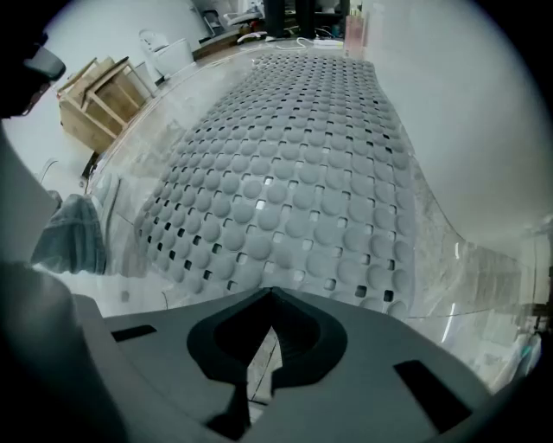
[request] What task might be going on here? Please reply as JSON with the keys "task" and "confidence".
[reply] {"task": "possibly handling or laying out a grey mat with a gripper", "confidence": "low"}
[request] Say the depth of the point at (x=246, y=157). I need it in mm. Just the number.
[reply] 158
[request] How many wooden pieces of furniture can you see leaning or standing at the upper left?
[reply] There is one wooden piece there.
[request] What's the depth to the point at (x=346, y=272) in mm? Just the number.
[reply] 106
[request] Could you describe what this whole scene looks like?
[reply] A wide-angle view looks past a grey gripper at a long grey mat covered in round bumps and small holes, spread over a shiny pale surface. A wooden piece of furniture and some bluish-grey fabric are on the left, with assorted clutter at the far end. The walls are whitish, and the corners of the picture are dark.
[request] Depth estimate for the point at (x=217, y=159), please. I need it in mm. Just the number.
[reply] 166
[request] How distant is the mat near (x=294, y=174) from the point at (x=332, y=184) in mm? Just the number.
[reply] 43
